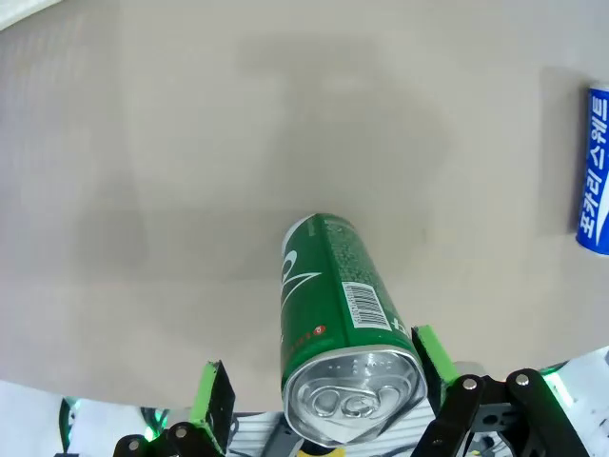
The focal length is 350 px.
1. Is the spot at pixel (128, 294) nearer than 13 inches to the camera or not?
yes
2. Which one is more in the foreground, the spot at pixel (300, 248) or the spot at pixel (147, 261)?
spot at pixel (300, 248)
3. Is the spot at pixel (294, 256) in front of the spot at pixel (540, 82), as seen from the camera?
yes
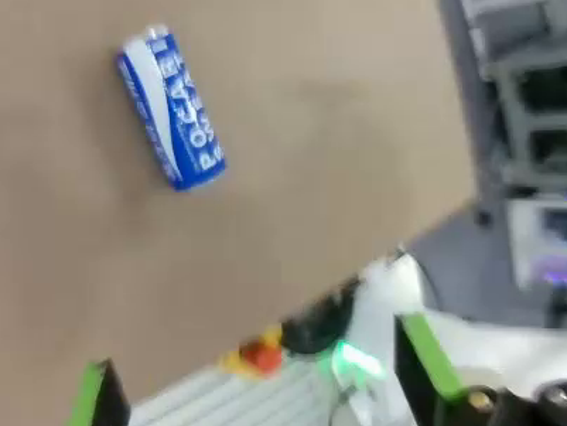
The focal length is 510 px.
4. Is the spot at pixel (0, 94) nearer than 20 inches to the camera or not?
yes
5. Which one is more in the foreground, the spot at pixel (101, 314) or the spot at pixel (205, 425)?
spot at pixel (101, 314)
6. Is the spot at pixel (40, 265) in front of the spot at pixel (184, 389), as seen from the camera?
yes
